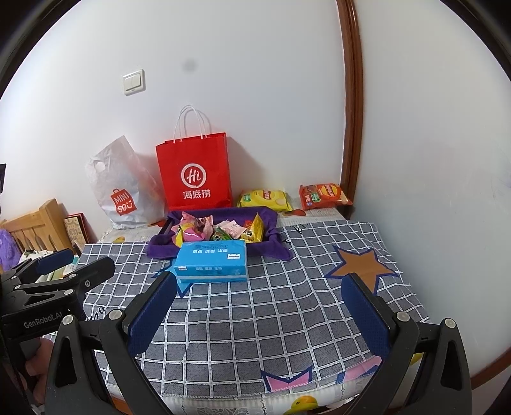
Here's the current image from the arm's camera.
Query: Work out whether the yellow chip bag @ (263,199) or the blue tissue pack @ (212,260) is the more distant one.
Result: The yellow chip bag is farther.
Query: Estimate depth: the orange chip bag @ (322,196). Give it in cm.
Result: 70.9 cm from the camera.
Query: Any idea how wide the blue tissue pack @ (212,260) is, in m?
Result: Something like 0.092 m.
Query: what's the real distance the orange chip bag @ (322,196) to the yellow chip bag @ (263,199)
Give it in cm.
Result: Straight line: 22.1 cm.
